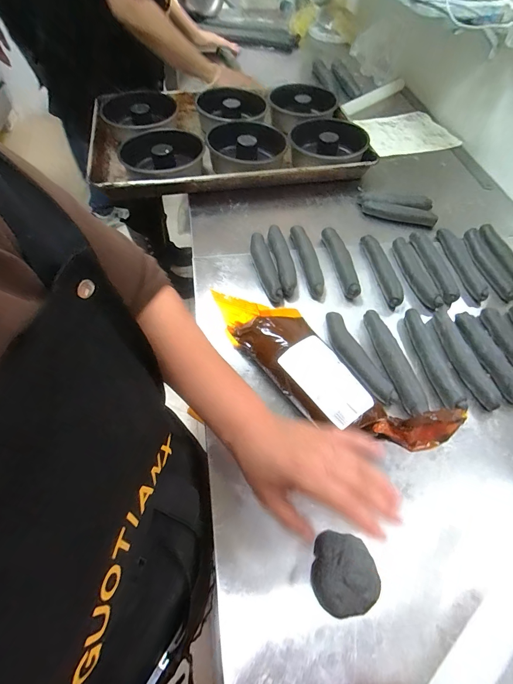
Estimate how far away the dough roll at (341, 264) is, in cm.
59.2
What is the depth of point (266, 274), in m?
0.560
